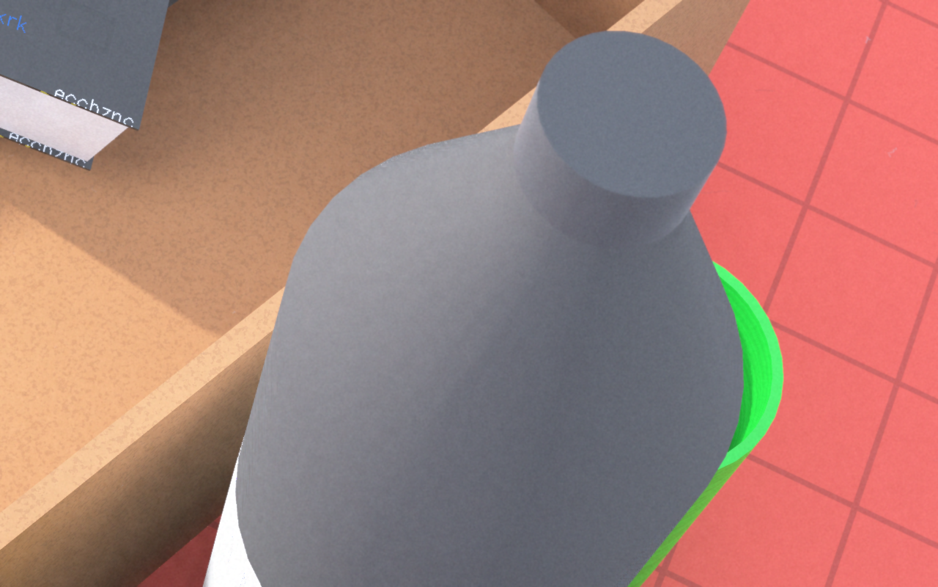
Measured point to point, the bottle at <500, 350> and the point at <272, 496> are 8.2cm apart.
The depth of the bottle at <500, 350> is 33.6cm.
The camera depth at the point at <22, 156> is 63.8cm.
The distance from the camera to the point at <549, 356> is 33.5cm.
